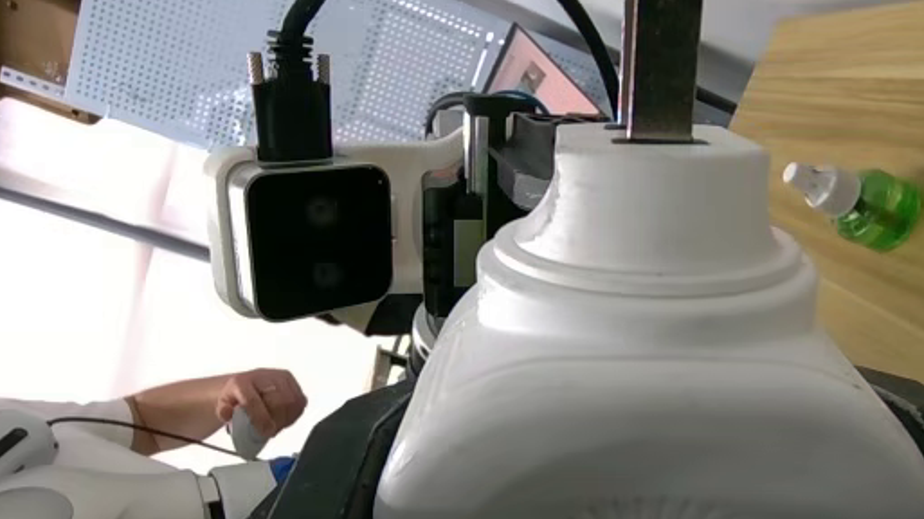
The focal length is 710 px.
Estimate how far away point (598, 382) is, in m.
0.063
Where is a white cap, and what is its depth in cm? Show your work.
Position in the image: (829, 190)
Edges: (786, 167), (854, 201)
Size in pixels = sqrt((854 - 786)^2 + (201 - 167)^2) = 76 px
Physical size ≈ 4.1 cm
Distance = focal length * physical size / size in pixels = 710 * 4.1 / 76 = 38.3 cm
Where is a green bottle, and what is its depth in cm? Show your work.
Position in the image: (874, 204)
Edges: (784, 172), (914, 224)
Size in pixels = sqrt((914 - 784)^2 + (224 - 172)^2) = 140 px
Physical size ≈ 8.0 cm
Distance = focal length * physical size / size in pixels = 710 * 8.0 / 140 = 40.6 cm
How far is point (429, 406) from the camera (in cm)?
7.0
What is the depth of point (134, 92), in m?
1.173
